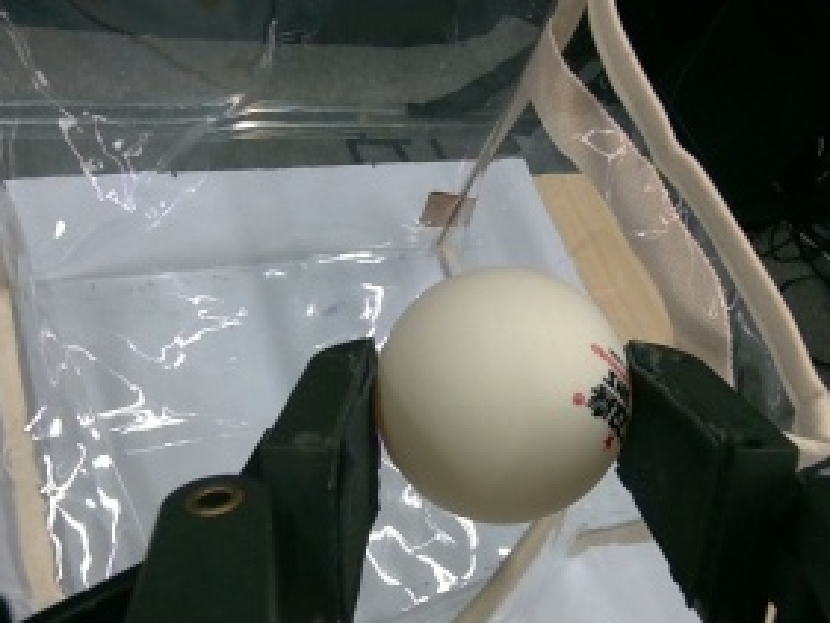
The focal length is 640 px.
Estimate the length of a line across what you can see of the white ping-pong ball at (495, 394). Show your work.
Real size ~ 3.5 cm
Opposite edges: (376, 394), (630, 394)
Apparent size = 630 - 376 = 254 px
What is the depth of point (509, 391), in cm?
8.0
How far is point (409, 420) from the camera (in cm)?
8.6
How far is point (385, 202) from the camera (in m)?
0.41
